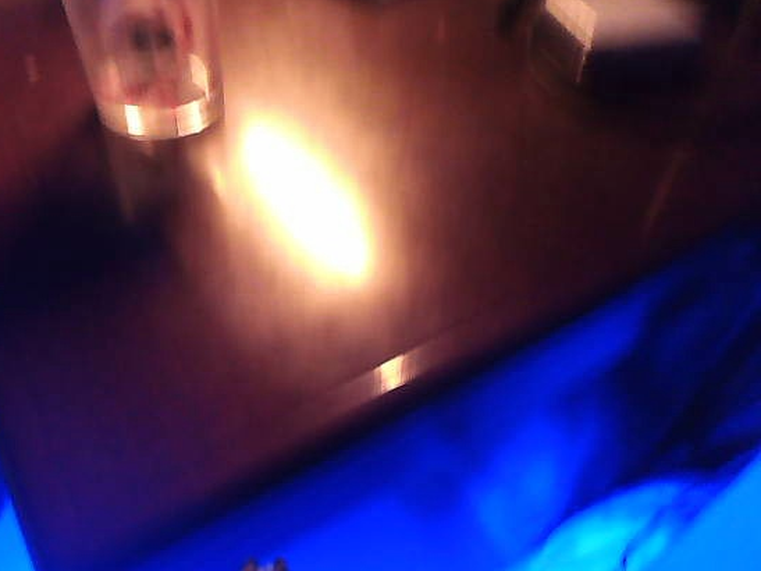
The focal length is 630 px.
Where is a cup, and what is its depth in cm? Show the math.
Pixel: (142, 64)
Edge pixels: (85, 71), (216, 56)
Apparent size = √((216 − 85)² + (71 − 56)²) = 132 px
True size ≈ 7.0 cm
Distance from the camera = focal length × true size / apparent size = 630 × 7.0 / 132 = 33.4 cm
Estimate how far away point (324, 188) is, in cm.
32.0
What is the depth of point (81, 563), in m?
0.183
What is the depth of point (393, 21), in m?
0.465
